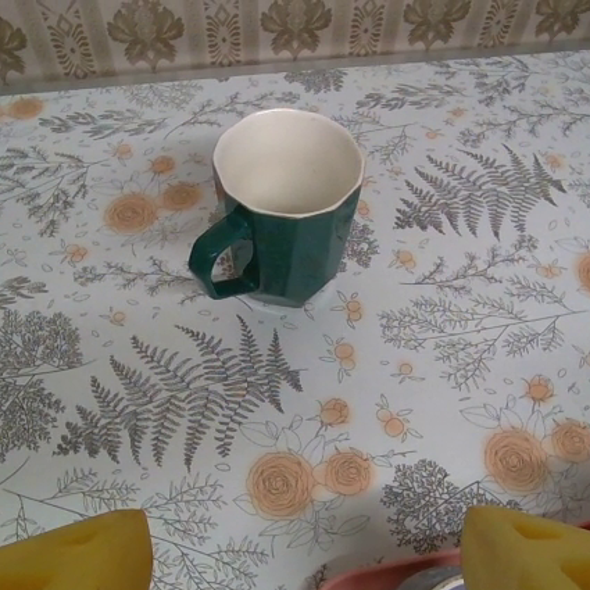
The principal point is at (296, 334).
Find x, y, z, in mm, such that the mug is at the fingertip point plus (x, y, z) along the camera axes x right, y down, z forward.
(-8, -138, 239)
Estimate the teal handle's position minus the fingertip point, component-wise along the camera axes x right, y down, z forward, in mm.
(-35, -90, 195)
